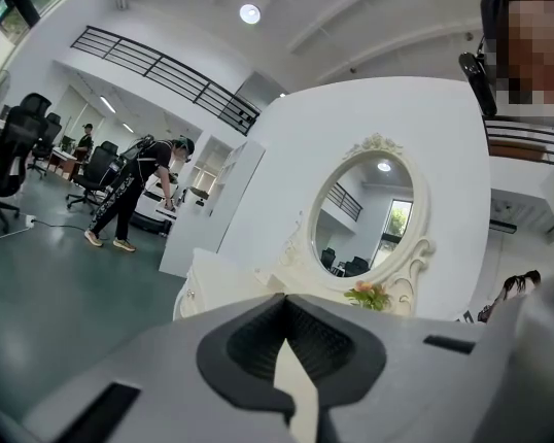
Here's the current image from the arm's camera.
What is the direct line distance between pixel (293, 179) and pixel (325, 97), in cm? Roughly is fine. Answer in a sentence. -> Measured point to point, pixel (293, 179) and pixel (325, 97) are 106 cm apart.
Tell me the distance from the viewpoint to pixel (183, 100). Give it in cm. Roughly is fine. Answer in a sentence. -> The camera is separated from pixel (183, 100) by 277 cm.
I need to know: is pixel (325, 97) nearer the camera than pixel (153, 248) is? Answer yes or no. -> yes
